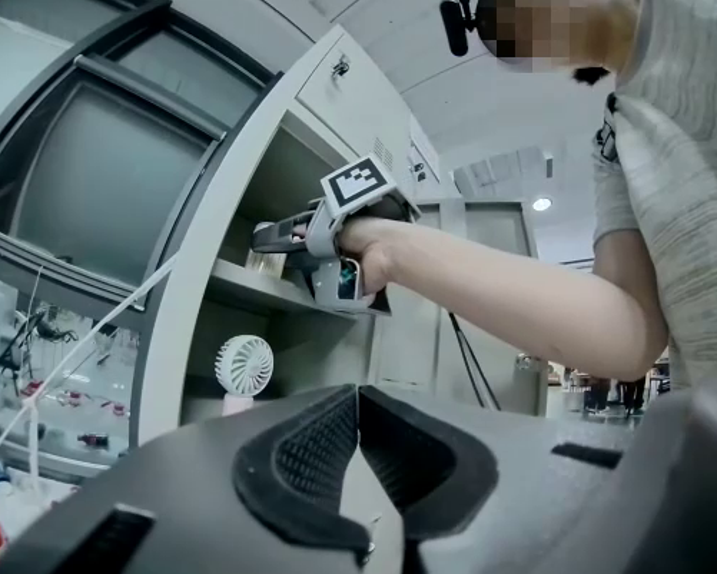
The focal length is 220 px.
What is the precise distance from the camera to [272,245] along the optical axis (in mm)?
238

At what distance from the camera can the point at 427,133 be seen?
1.668m

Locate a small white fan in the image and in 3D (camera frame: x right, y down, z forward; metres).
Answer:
[245, 365], at (-0.111, 0.078, 0.192)

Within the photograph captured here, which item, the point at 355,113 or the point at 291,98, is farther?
the point at 355,113

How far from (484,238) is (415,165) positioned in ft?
0.987

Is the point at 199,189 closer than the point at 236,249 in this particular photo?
No

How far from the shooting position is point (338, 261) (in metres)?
0.204

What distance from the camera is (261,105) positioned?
0.203m

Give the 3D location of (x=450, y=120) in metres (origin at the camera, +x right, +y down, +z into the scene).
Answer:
(0.785, -1.420, 1.487)

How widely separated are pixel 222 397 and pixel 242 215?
1.561 feet

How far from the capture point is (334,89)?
305 mm

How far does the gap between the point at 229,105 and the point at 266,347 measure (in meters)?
1.279

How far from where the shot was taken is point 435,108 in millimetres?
1412

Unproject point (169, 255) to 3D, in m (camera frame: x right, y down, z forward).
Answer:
(-0.662, -0.108, 0.610)

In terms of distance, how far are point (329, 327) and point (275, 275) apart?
18.8 centimetres

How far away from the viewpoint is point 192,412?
9.94 inches

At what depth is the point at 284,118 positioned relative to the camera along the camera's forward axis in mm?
245

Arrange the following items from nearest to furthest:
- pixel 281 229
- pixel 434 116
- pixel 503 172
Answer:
pixel 281 229
pixel 434 116
pixel 503 172
